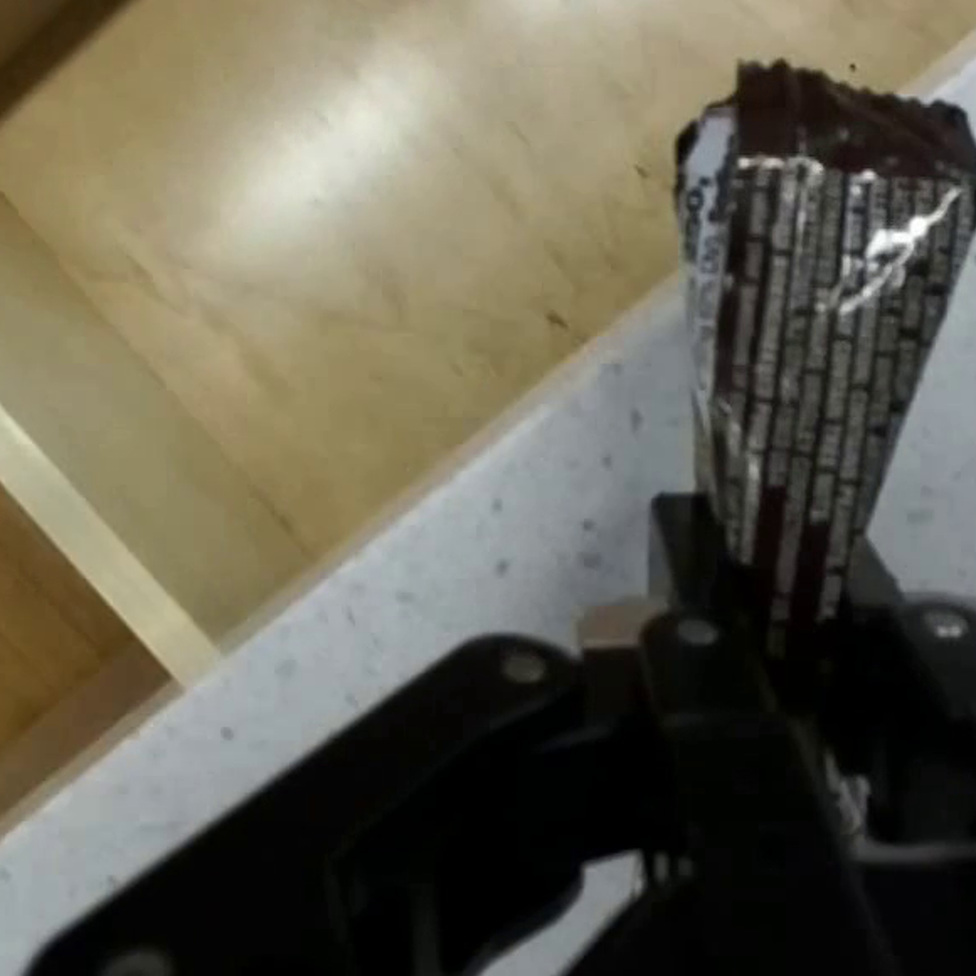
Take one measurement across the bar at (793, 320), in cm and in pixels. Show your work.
Real span: about 5.3 cm
Edges: (730, 559), (855, 88)
Apparent span = sqrt((855 - 730)^2 + (559 - 88)^2) = 487 px
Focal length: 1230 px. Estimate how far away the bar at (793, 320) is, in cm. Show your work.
Depth = focal length * real span / apparent span = 1230 * 5.3 / 487 = 13.4 cm
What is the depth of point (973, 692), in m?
0.116
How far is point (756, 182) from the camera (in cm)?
12.3
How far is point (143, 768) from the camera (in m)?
0.220
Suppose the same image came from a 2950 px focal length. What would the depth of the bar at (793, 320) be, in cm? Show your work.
Depth = focal length * real span / apparent span = 2950 * 5.3 / 487 = 32.1 cm
